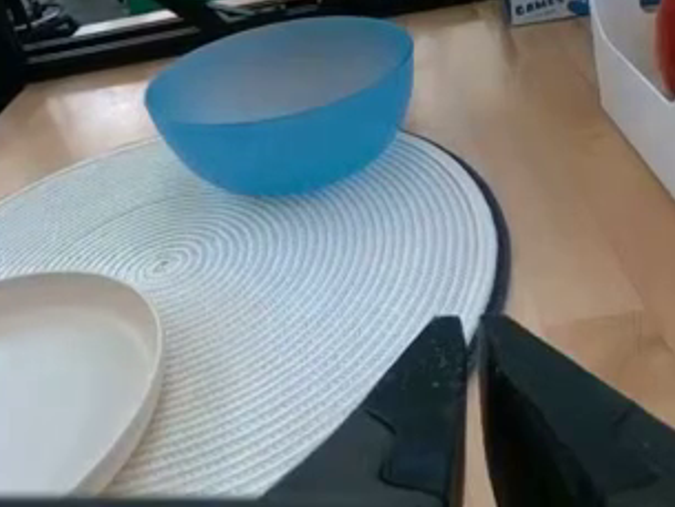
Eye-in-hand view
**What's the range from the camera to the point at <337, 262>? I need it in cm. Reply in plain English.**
That's 37.7 cm.

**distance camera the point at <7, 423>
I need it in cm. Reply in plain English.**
Close to 32.4 cm.

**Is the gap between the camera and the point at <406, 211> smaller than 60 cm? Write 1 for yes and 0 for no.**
1

